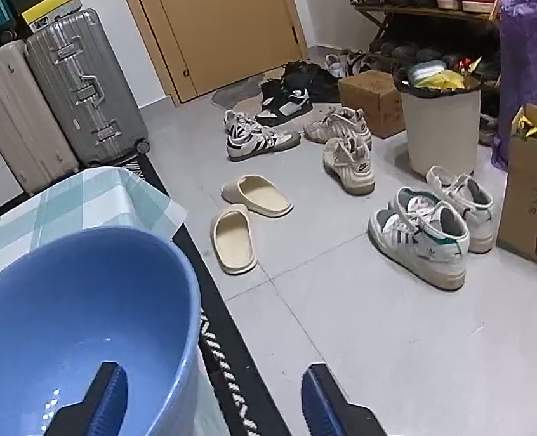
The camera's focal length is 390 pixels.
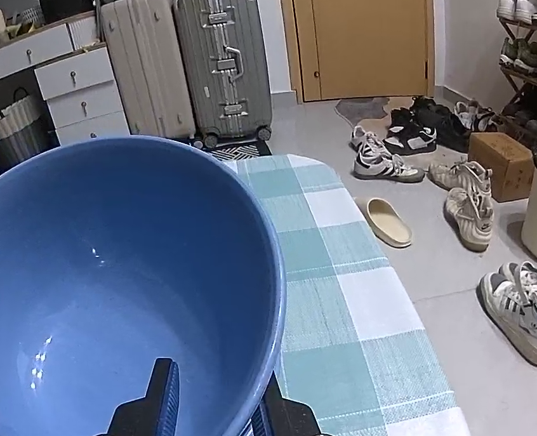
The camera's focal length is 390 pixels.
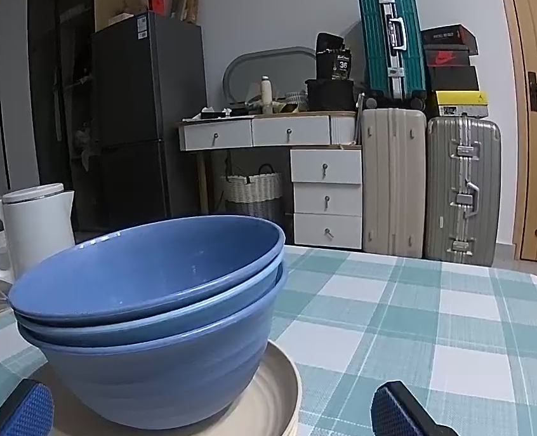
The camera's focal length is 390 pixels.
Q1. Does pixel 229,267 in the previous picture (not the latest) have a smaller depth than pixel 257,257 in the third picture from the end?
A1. Yes.

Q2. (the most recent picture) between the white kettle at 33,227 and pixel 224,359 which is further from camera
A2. The white kettle at 33,227.

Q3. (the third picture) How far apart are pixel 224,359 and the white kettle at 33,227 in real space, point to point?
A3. ~67.0 centimetres.

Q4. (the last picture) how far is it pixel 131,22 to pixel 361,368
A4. ~257.2 centimetres.

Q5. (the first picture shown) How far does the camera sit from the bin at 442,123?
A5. ~104.0 centimetres.

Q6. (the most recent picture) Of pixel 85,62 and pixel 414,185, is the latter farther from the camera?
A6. No.

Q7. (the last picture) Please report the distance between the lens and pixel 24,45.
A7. ~277.3 centimetres.

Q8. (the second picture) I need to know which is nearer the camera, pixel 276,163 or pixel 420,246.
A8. Pixel 276,163.

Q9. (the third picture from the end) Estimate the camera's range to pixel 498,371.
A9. ~64.9 centimetres.

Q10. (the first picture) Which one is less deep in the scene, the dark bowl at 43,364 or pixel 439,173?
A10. The dark bowl at 43,364.

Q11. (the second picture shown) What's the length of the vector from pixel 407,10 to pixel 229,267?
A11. ~277.9 centimetres.

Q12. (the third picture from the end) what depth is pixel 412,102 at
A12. ~107.4 centimetres.

